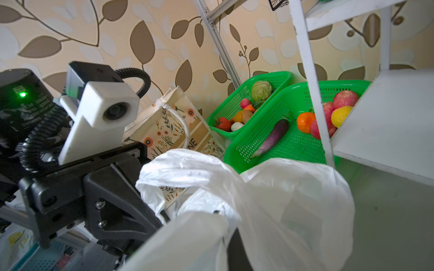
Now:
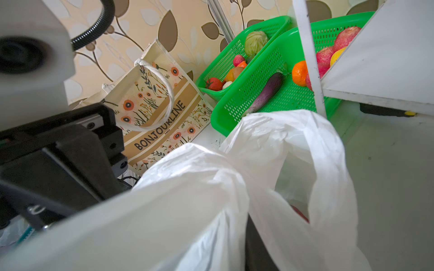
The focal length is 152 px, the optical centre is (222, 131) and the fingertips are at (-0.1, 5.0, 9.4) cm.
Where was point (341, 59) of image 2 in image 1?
[345, 125]
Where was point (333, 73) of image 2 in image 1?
[339, 136]
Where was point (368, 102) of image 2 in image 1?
[371, 166]
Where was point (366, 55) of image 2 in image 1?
[364, 125]
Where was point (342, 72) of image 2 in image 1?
[347, 136]
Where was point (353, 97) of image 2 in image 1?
[359, 160]
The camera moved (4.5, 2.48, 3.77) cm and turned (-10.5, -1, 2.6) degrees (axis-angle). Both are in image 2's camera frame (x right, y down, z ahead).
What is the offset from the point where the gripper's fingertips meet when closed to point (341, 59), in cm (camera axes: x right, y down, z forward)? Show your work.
Same point in image 1: (345, 125)
Lens distortion: small, but non-square pixels can throw off triangulation
Depth ≈ 19.5 cm
Right of the camera ≈ 15.2 cm
Down from the camera ≈ -8.7 cm
From the fingertips = (right, down, depth) - fingertips = (15.2, -8.7, 19.5) - (-0.1, 5.0, 9.4) = (15.3, -13.7, 10.1) cm
Between the fingers? no
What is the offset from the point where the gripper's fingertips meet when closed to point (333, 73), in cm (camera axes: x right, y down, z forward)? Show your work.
Same point in image 1: (339, 136)
Lens distortion: small, but non-square pixels can throw off triangulation
Depth ≈ 19.0 cm
Right of the camera ≈ 13.8 cm
Down from the camera ≈ -6.8 cm
From the fingertips = (right, down, depth) - fingertips = (13.8, -6.8, 19.0) - (-0.1, 5.0, 9.4) = (13.9, -11.8, 9.6) cm
Between the fingers? no
